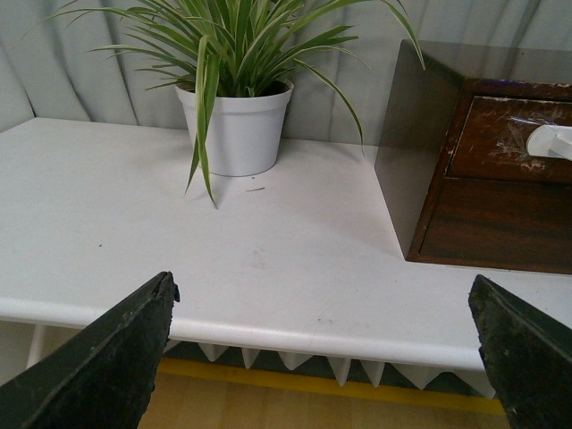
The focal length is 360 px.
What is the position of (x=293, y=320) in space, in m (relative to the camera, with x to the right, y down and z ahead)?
(0.007, 0.095, 0.336)

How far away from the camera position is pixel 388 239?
450 millimetres

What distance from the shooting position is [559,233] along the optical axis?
0.375 meters

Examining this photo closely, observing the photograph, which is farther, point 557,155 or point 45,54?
point 45,54

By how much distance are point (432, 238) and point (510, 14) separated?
1.333 ft

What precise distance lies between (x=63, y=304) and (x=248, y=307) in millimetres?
175

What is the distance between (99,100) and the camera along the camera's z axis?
27.21 inches

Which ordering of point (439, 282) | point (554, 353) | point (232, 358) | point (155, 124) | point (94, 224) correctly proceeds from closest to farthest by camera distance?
1. point (554, 353)
2. point (439, 282)
3. point (94, 224)
4. point (155, 124)
5. point (232, 358)

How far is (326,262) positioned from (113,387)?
347 millimetres

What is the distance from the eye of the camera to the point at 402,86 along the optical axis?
0.488 meters

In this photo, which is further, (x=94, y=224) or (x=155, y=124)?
(x=155, y=124)

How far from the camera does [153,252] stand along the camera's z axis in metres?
0.404

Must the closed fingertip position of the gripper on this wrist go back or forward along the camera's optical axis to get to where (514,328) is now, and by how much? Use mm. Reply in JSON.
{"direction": "back", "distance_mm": 20}

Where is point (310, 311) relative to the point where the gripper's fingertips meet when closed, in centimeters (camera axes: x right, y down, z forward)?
(1.4, 7.1, 24.4)

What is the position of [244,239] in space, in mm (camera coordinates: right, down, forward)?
(-50, 25, 434)

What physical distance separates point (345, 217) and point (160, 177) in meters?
0.287

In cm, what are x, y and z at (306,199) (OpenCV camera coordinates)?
(3.0, -2.8, 52.0)

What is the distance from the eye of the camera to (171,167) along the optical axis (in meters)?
0.577

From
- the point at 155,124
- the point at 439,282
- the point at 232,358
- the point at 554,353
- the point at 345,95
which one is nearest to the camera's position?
the point at 554,353

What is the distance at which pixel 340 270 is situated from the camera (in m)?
0.398

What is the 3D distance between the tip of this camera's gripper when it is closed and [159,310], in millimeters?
44

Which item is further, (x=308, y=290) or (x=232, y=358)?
(x=232, y=358)

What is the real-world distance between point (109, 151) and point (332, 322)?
49.7 cm

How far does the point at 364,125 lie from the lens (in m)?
0.666

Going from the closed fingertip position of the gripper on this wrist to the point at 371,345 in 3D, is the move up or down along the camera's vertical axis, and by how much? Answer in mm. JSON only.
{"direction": "down", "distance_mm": 95}

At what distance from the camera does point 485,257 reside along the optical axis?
401 millimetres
